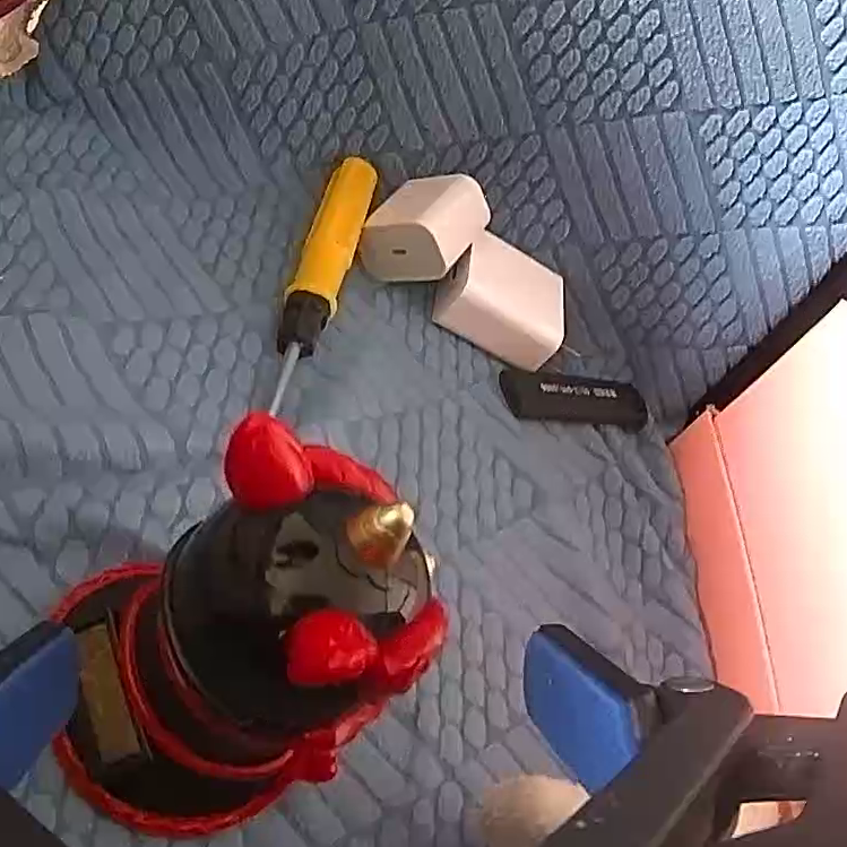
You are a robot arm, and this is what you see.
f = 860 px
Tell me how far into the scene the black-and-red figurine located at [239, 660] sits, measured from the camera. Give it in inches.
The depth is 6.1 in.

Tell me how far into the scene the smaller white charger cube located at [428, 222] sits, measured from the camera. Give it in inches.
The depth is 13.2 in.

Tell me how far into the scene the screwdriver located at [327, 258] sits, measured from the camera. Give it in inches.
The depth is 12.8 in.

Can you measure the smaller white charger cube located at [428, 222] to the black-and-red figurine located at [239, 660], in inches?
Around 9.2 in, point to point.

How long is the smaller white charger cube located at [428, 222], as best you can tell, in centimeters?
That's around 6.0 cm.

